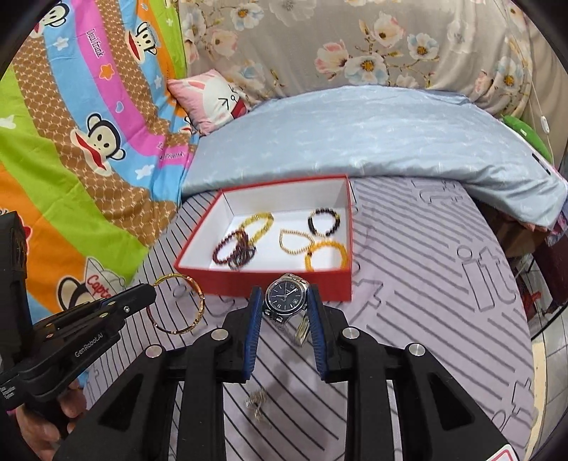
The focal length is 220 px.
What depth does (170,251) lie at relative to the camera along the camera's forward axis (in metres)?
0.400

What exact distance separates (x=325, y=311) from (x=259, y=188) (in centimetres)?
31.1

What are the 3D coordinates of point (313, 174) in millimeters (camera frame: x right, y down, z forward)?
(58, -133, 437)

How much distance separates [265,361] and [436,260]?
0.255 meters

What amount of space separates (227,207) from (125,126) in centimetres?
50.9

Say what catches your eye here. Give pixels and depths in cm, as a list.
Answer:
- steel watch [284, 296]: 12.2 cm

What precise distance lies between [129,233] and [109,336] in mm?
454

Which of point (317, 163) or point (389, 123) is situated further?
point (389, 123)

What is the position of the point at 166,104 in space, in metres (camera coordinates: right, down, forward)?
(-0.516, -0.583, 0.723)

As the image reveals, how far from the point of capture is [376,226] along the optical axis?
0.319 meters

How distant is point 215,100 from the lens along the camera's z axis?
847mm

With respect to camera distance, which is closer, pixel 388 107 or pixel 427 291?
pixel 427 291

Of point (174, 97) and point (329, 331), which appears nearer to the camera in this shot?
point (329, 331)

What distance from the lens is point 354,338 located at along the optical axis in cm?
7.3

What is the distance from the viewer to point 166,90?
2.374 feet

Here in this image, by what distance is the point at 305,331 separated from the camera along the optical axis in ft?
0.775

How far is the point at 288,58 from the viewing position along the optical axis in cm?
82.6

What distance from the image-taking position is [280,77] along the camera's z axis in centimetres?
92.5
